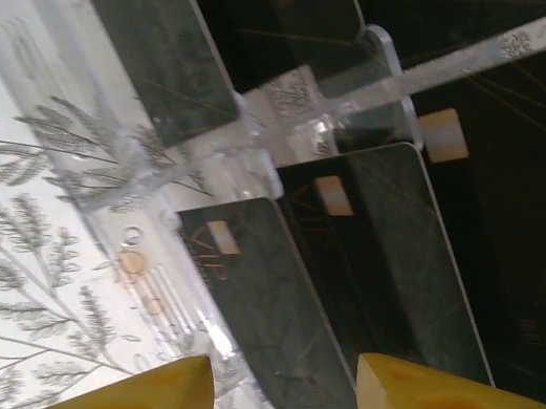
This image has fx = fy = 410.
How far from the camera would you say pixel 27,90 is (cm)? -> 14 centimetres
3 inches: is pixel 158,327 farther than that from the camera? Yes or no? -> yes
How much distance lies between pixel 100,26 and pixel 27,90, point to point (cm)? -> 3 centimetres
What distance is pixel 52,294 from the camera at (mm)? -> 154 millimetres
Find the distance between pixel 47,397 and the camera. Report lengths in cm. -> 16 centimetres
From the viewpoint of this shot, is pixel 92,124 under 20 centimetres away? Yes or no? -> yes
